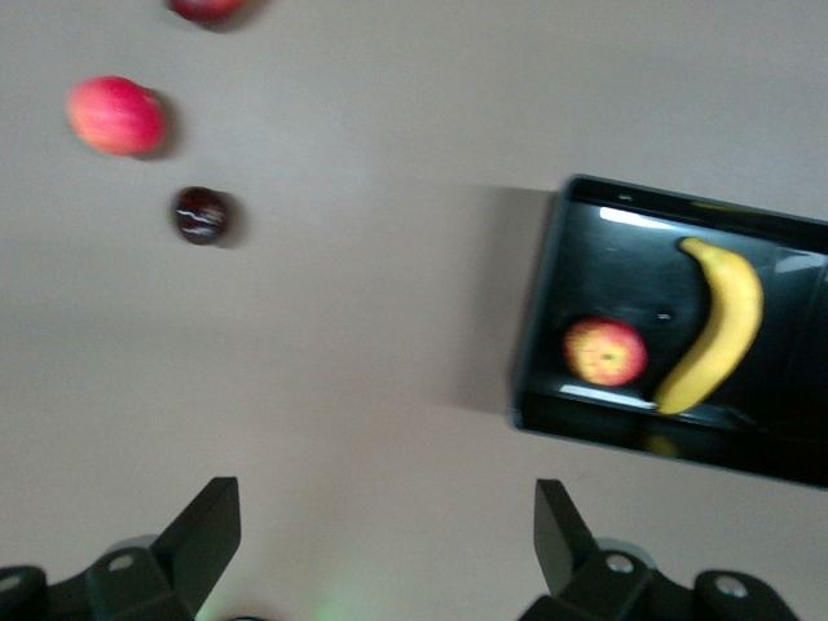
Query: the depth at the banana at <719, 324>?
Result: About 51.1cm.
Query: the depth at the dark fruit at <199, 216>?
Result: About 51.0cm.
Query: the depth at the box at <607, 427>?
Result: About 52.3cm.
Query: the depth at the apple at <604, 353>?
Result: About 49.1cm.
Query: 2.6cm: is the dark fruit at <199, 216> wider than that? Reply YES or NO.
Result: YES.
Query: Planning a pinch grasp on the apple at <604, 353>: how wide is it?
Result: About 8.1cm.
